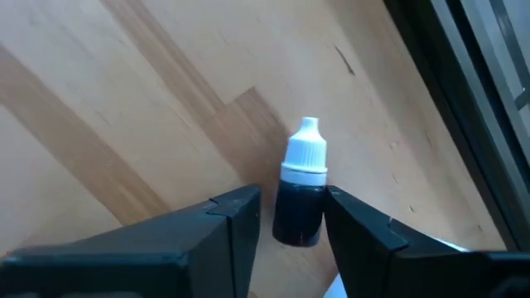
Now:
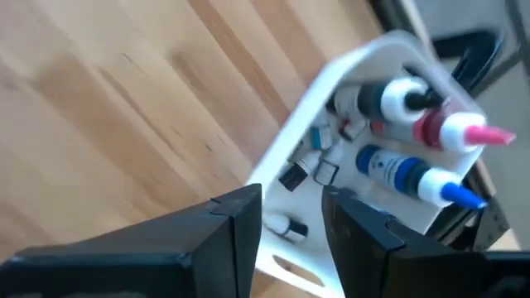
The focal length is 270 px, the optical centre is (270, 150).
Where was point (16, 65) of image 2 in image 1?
out of view
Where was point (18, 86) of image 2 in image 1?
out of view
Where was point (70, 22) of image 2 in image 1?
out of view
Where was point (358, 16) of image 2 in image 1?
[429, 145]
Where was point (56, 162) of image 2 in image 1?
out of view
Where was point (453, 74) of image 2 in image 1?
out of view
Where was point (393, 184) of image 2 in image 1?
out of view
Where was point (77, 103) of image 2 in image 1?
out of view
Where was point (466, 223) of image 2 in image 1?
out of view
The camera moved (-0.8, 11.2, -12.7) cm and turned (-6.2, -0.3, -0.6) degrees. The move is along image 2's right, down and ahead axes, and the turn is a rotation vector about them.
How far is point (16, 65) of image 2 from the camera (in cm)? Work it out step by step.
Match in image 1: out of view, so can't triangulate
Depth ≈ 19.2 cm
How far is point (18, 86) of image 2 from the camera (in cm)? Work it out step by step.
Match in image 1: out of view, so can't triangulate
Depth ≈ 19.5 cm
